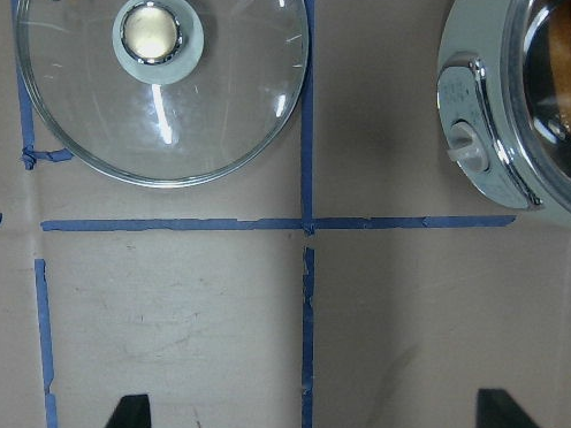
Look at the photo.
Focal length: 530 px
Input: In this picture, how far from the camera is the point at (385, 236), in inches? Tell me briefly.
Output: Seen from the camera, the point at (385, 236) lies at a depth of 18.8 in.
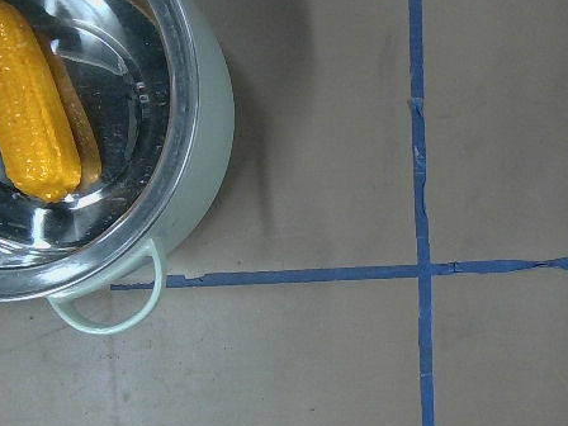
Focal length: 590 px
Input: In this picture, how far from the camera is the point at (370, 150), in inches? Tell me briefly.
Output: Seen from the camera, the point at (370, 150) lies at a depth of 17.9 in.
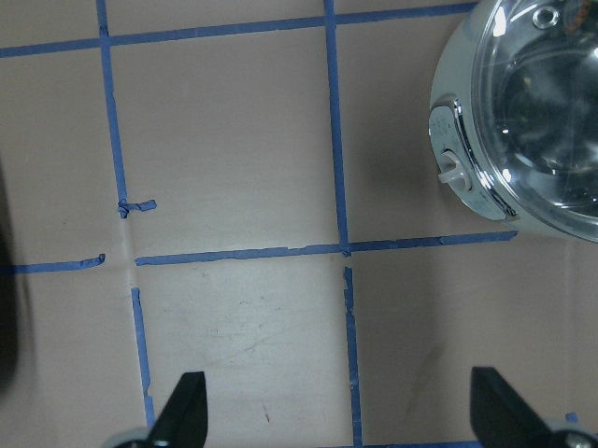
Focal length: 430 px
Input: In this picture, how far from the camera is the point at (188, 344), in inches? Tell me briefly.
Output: Seen from the camera, the point at (188, 344) lies at a depth of 19.4 in.
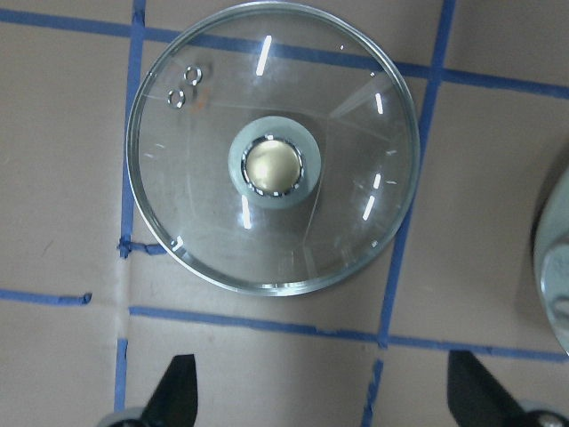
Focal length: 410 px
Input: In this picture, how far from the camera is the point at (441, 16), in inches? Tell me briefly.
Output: Seen from the camera, the point at (441, 16) lies at a depth of 12.7 in.
